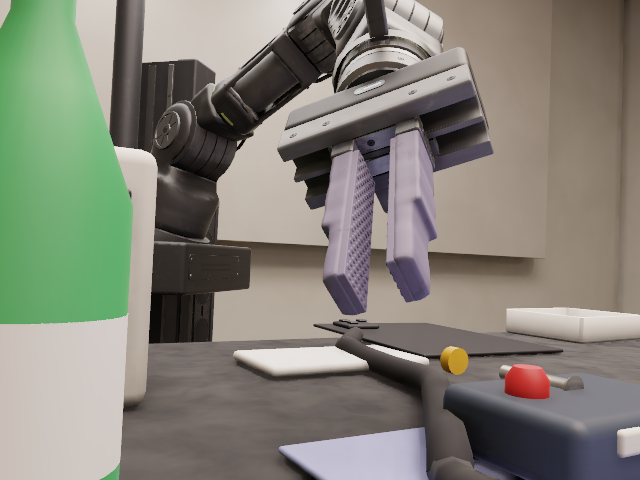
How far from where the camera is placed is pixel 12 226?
13.0 centimetres

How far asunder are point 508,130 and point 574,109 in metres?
0.623

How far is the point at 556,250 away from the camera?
9.076 ft

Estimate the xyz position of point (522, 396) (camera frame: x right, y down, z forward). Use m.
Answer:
(0.101, 0.078, 0.288)

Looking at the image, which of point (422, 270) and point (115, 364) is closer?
point (115, 364)

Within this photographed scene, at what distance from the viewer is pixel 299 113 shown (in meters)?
0.348

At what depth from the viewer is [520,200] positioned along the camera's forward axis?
2.485 meters

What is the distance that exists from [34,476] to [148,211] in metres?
0.281

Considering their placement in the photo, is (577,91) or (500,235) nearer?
(500,235)

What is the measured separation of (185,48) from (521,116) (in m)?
1.474

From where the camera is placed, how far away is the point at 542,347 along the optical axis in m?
0.750

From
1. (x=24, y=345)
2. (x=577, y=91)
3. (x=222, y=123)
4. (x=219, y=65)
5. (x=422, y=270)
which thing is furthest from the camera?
(x=577, y=91)

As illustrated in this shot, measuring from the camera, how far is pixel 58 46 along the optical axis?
5.84 inches

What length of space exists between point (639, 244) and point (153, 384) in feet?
9.837

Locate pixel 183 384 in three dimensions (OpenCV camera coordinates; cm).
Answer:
(-11.3, 12.0, 47.9)

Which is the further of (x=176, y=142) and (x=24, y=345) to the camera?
(x=176, y=142)

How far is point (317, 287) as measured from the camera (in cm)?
212.0

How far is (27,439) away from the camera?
0.429ft

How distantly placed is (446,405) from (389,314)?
1.987 meters

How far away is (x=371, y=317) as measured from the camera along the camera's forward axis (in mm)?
2236

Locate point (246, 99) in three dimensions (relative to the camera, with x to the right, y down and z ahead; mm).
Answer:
(-107, -204, 838)

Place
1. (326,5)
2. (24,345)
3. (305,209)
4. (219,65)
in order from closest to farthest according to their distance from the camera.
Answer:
(24,345)
(326,5)
(219,65)
(305,209)

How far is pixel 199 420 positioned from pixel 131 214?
0.252m
